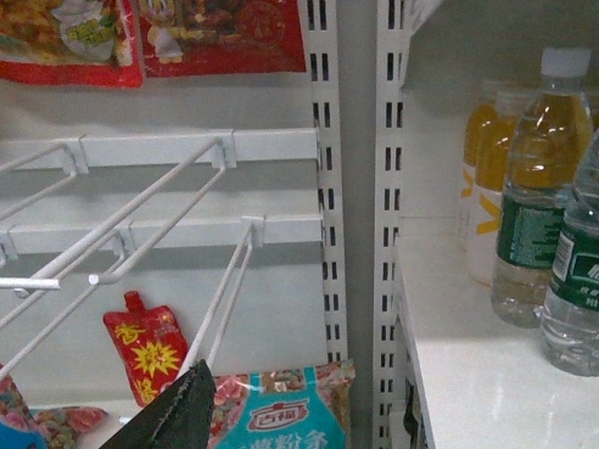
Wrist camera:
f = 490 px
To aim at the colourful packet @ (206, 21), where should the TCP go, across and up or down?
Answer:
5.7 inches left, 1.7 inches up
